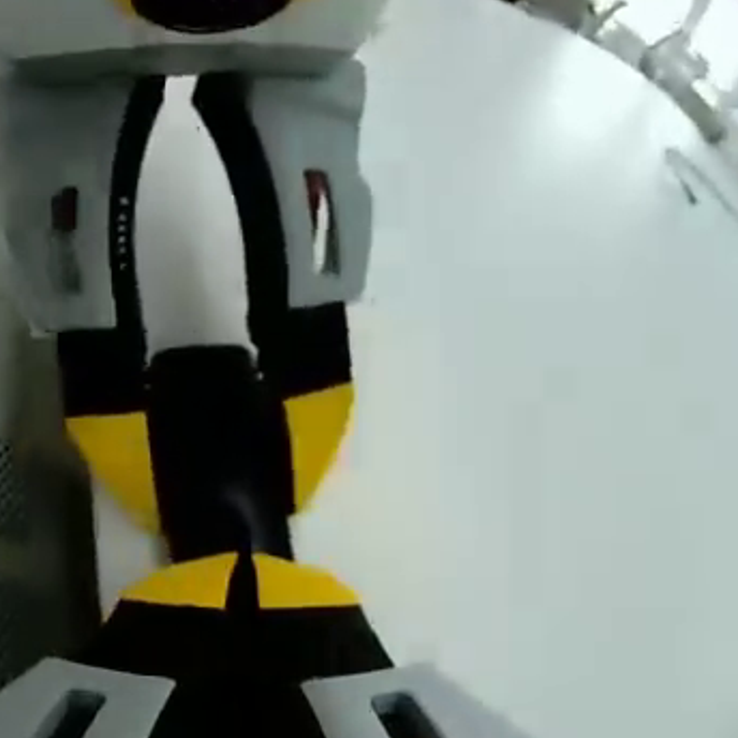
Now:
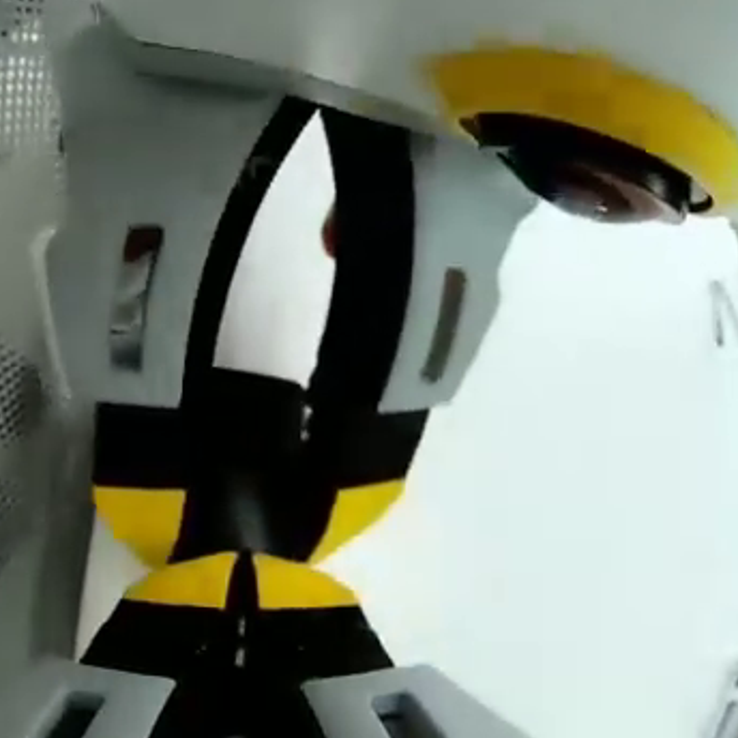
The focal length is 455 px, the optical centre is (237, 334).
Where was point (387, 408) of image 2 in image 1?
[295, 305]
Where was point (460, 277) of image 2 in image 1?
[319, 176]
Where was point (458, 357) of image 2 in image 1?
[350, 247]
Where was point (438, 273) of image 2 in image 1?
[298, 179]
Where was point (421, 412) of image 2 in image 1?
[335, 305]
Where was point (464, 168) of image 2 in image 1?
[277, 89]
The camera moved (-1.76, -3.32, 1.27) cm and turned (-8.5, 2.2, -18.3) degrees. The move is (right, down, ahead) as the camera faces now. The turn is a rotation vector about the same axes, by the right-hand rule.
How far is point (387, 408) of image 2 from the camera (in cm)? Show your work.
Match in image 1: (295, 305)
Lens distortion: too large to triangulate
Depth ≈ 9.3 cm
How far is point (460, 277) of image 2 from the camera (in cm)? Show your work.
Match in image 1: (319, 176)
Lens distortion: too large to triangulate
Depth ≈ 8.3 cm
